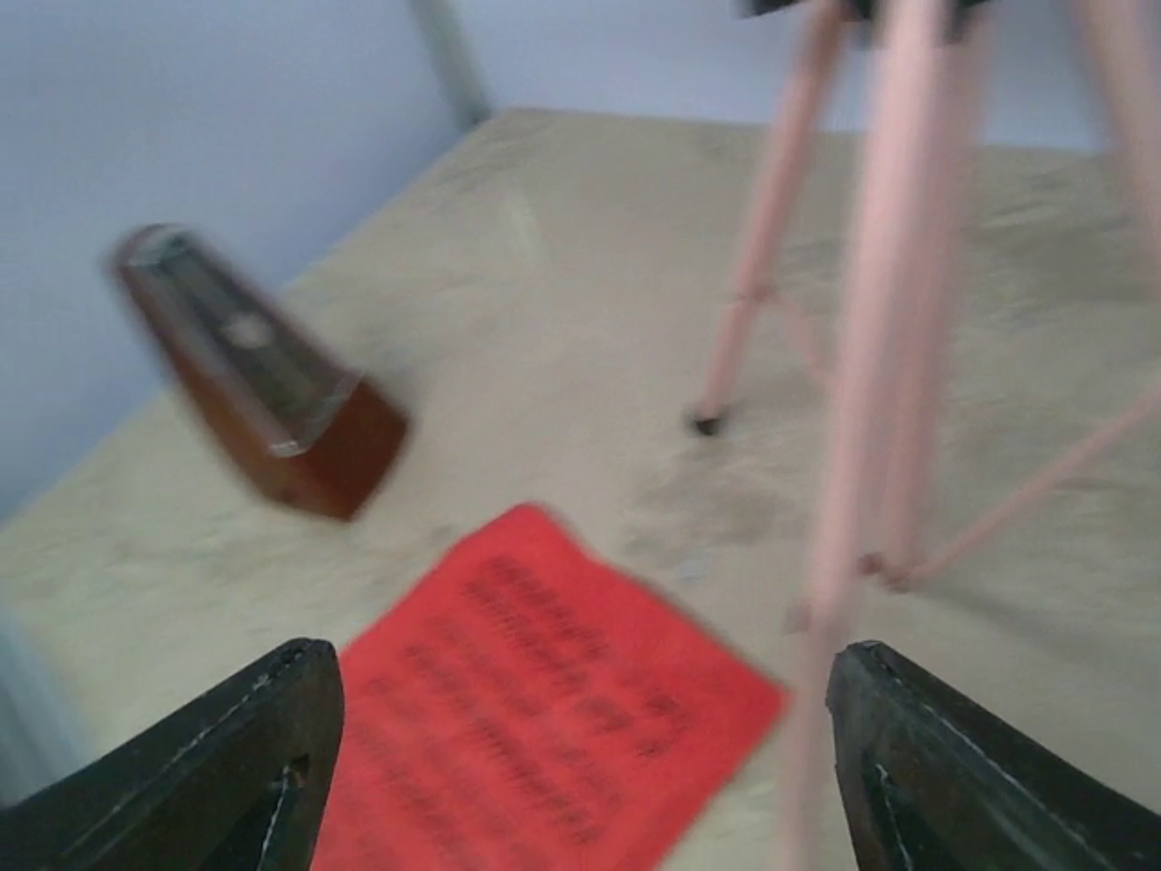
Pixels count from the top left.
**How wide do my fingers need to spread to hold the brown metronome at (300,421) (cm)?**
I'd put it at 8.1cm.

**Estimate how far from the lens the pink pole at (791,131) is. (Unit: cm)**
The camera is 21.1cm from the pink pole at (791,131).

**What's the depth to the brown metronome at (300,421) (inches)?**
I'd estimate 17.4in.

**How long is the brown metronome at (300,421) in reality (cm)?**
It comes to about 19.9cm.

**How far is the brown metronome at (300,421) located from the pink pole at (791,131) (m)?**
My estimate is 0.343m.

